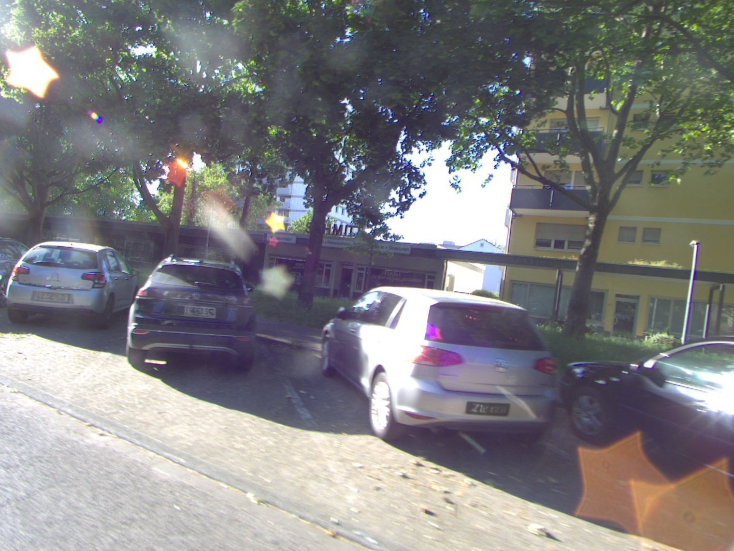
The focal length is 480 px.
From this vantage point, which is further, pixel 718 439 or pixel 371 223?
pixel 371 223

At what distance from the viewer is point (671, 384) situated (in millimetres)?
4672

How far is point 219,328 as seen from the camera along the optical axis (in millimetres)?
6040

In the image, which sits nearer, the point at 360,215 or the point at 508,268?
the point at 360,215

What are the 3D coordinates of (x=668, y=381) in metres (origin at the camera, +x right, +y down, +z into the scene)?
(2.96, 1.01, 4.91)

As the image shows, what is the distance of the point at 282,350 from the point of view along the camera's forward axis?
891cm

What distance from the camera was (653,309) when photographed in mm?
25059

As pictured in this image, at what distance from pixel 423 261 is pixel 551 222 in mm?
7126

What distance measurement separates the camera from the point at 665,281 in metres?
22.6

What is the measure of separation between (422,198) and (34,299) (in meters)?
12.0

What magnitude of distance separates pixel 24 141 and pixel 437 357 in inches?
888

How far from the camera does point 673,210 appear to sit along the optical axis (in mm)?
24581

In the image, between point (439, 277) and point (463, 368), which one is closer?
point (463, 368)

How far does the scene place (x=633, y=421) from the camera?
5.06 meters

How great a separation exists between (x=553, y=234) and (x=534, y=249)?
1256mm

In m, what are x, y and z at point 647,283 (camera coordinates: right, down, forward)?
(13.86, 0.41, 24.79)

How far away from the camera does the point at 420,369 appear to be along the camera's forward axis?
4.26 meters

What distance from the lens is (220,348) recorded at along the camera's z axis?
19.8 feet

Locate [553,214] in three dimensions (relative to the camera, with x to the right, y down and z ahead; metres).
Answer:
(9.77, -3.10, 26.14)

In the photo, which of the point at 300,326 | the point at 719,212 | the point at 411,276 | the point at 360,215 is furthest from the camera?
the point at 411,276

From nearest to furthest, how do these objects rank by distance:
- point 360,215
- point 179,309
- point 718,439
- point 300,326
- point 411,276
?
point 718,439 → point 179,309 → point 300,326 → point 360,215 → point 411,276

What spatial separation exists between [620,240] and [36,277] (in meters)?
25.8

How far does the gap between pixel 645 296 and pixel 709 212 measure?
4627mm
